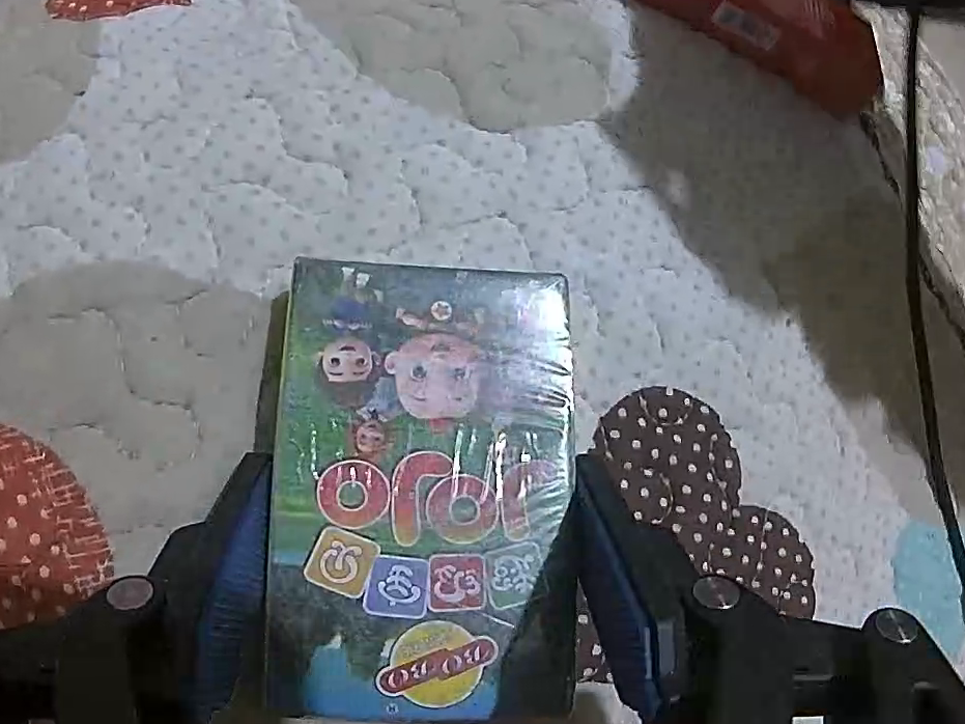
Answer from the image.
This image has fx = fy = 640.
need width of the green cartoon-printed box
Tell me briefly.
Looks like 2.0 inches.
